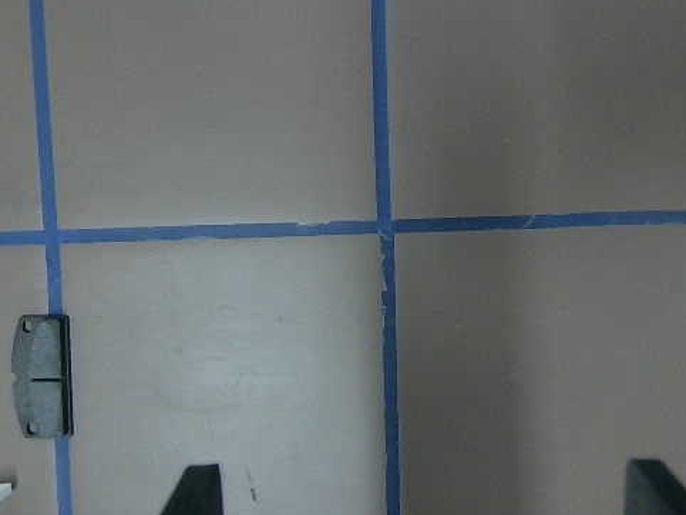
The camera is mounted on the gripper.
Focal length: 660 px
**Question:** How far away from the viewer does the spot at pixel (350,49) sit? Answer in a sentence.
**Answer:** Seen from the camera, the spot at pixel (350,49) lies at a depth of 0.466 m.

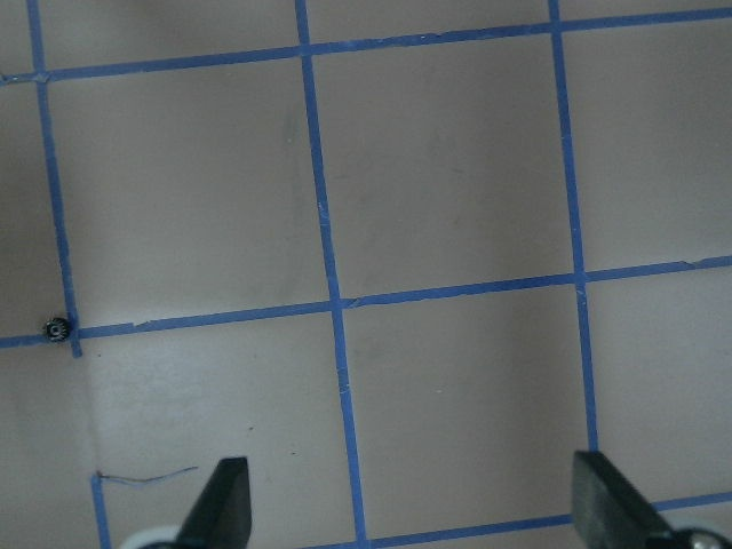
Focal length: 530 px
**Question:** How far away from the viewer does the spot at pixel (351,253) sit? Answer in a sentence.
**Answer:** Seen from the camera, the spot at pixel (351,253) lies at a depth of 0.507 m.

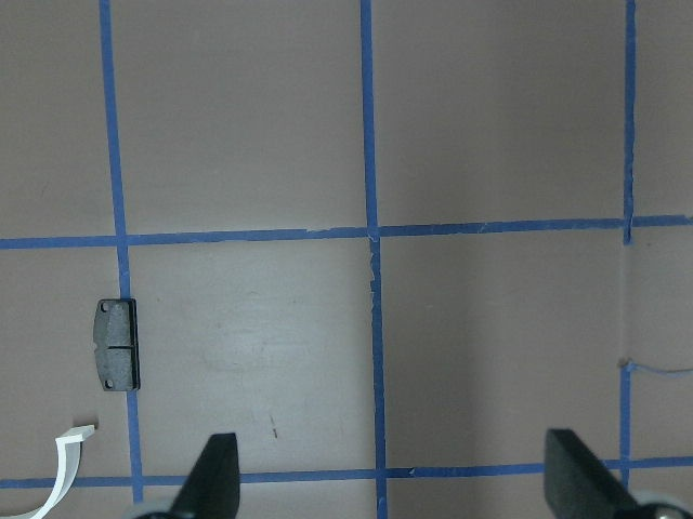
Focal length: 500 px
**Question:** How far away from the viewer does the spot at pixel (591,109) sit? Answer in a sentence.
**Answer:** Seen from the camera, the spot at pixel (591,109) lies at a depth of 0.471 m.

